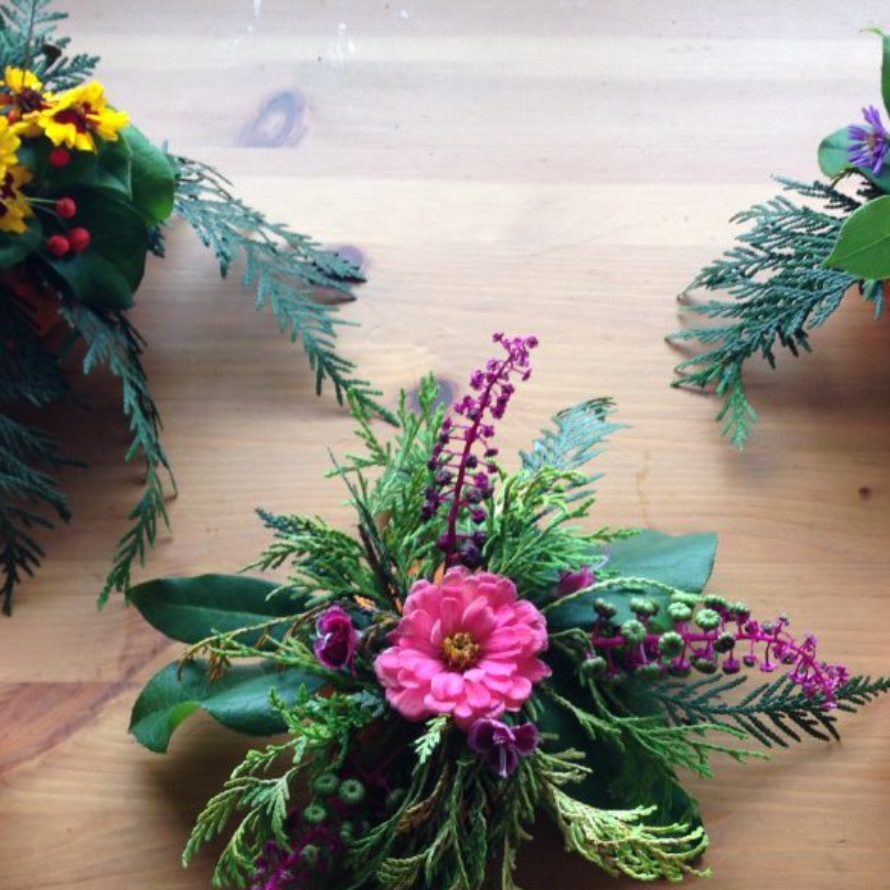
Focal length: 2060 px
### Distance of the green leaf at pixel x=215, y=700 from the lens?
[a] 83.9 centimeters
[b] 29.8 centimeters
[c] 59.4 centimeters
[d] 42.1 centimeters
[c] 59.4 centimeters

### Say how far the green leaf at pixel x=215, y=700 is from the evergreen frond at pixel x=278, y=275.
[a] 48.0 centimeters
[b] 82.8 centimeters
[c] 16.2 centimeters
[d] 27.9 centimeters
[c] 16.2 centimeters

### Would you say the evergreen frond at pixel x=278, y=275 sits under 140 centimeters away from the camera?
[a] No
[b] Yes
[b] Yes

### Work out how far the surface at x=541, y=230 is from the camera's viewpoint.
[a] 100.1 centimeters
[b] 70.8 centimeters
[b] 70.8 centimeters

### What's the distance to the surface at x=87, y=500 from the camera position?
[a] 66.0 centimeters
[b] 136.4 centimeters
[a] 66.0 centimeters

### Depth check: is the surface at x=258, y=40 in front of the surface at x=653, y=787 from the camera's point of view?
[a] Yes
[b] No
[b] No

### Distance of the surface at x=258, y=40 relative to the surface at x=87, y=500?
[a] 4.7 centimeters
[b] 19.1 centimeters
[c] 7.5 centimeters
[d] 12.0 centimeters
[b] 19.1 centimeters

